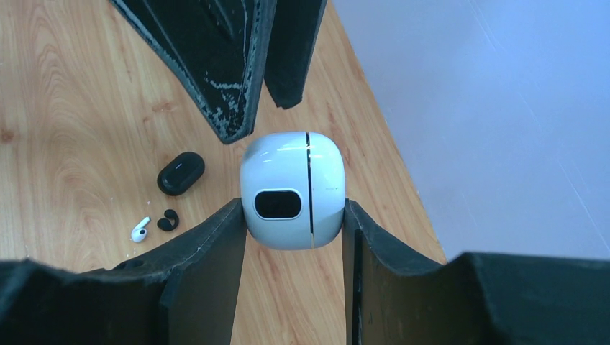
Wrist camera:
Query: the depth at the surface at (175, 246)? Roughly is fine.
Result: Approximately 89 millimetres.
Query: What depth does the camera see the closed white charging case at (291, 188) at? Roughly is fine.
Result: Approximately 123 millimetres.
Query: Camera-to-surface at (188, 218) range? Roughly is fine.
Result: Approximately 395 millimetres.
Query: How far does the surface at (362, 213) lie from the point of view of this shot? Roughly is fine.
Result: Approximately 121 millimetres.
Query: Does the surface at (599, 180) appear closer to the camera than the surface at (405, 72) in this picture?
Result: Yes.
